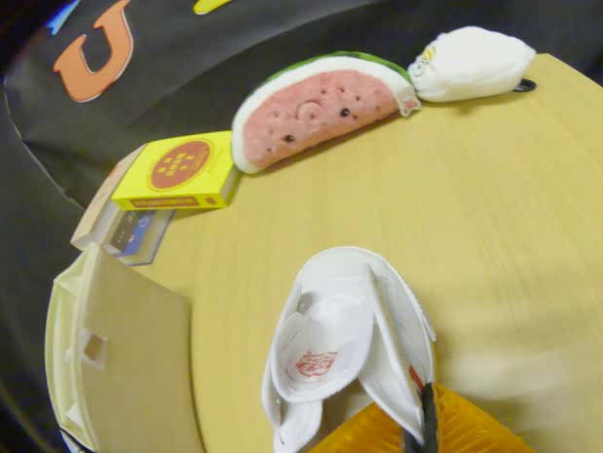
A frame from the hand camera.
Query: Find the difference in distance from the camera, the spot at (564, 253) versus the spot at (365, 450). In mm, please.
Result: 119
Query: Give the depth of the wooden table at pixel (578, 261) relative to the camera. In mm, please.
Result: 185
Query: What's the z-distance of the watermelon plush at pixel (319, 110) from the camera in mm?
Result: 424
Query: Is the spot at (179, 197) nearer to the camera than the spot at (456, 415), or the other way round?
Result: spot at (456, 415)
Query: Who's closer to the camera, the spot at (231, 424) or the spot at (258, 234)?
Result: spot at (231, 424)
